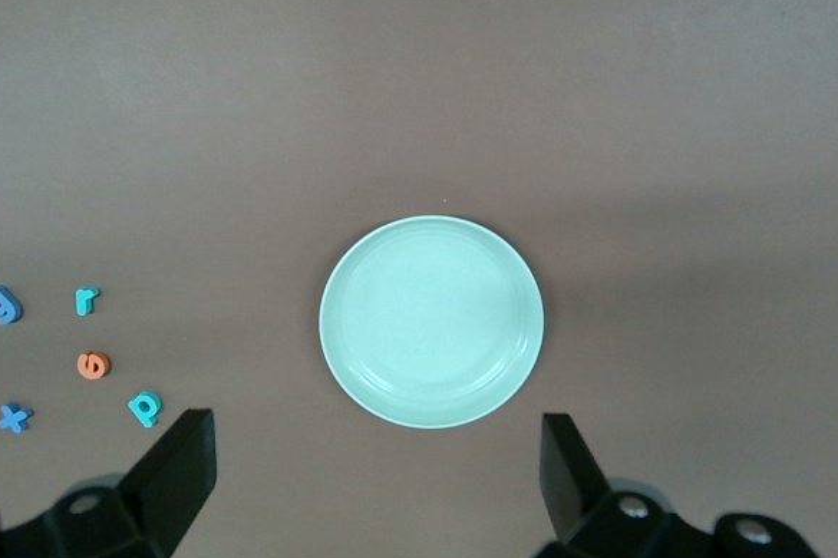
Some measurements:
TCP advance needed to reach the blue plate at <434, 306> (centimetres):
34.0
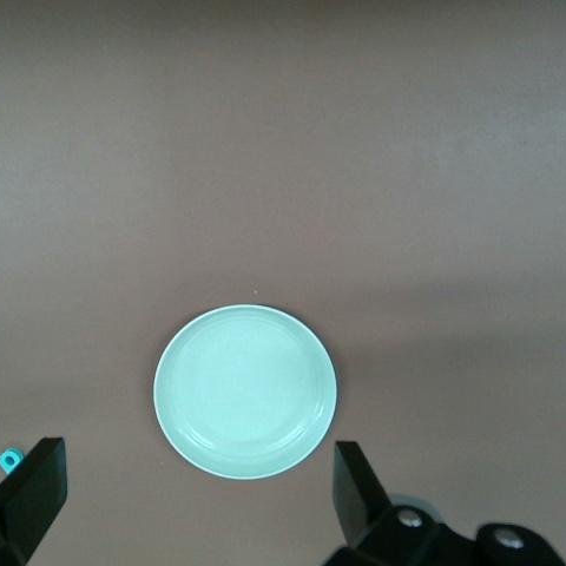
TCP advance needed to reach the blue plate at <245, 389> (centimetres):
34.1
